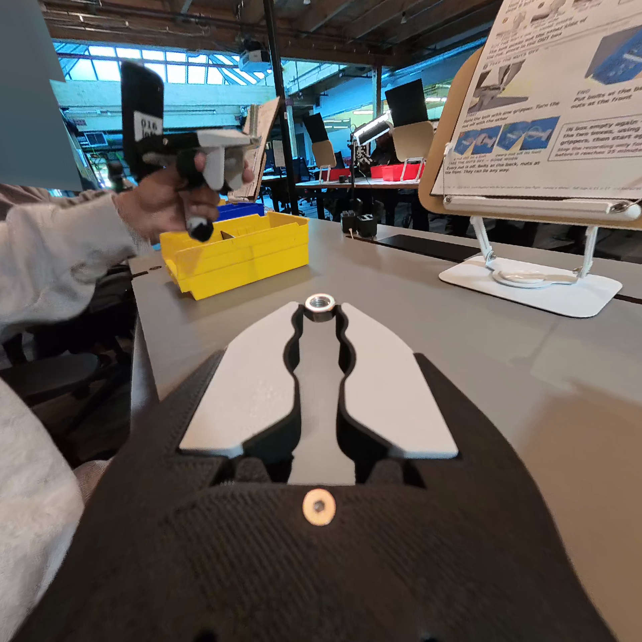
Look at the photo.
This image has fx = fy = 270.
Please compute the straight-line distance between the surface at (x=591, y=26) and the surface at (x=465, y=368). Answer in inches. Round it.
About 16 inches.

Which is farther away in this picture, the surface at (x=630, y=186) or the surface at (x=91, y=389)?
The surface at (x=91, y=389).

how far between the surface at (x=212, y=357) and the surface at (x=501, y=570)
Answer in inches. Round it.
About 3 inches.

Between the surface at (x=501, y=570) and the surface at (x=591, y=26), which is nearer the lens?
The surface at (x=501, y=570).

